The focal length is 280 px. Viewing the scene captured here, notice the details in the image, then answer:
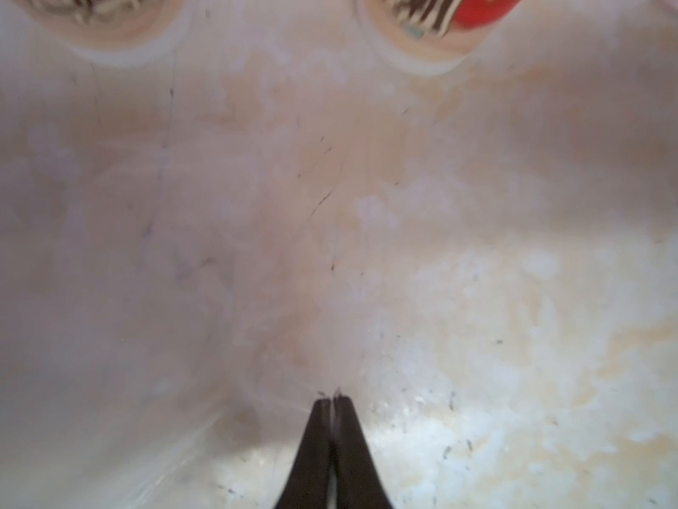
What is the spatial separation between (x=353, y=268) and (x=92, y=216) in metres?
0.10

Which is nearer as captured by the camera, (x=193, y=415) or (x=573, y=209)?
(x=193, y=415)

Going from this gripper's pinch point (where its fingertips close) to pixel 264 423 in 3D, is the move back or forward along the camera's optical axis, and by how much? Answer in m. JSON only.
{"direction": "forward", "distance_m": 0.020}

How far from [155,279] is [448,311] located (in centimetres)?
12.3

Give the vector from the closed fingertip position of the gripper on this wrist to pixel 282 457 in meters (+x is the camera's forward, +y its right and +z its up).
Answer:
(0.021, -0.020, -0.028)

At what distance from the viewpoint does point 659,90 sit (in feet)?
0.49

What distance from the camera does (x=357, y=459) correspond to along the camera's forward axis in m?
0.07

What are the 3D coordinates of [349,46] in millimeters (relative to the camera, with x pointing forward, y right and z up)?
(125, 4, 85)

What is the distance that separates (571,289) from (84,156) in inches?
8.56

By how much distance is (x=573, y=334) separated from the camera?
13.9 cm

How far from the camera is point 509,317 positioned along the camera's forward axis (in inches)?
5.26

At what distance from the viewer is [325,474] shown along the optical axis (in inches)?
2.62

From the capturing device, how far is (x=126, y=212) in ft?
0.36

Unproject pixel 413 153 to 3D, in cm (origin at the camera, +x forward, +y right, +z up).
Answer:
(12.8, 3.3, 4.2)

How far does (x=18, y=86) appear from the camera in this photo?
0.341 feet

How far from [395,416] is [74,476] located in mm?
125

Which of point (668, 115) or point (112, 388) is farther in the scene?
point (668, 115)

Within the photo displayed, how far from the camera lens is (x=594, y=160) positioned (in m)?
0.14

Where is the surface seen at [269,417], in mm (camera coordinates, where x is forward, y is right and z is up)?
(116, -28, -62)

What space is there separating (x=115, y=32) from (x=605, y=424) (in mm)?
254

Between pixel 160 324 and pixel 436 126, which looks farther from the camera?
pixel 436 126

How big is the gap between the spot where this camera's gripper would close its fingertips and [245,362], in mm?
41

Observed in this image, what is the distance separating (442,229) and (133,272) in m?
0.13

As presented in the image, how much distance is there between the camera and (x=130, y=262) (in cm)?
10.9

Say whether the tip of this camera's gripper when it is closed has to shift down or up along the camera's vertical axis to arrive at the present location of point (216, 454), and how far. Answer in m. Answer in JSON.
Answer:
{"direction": "down", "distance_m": 0.025}
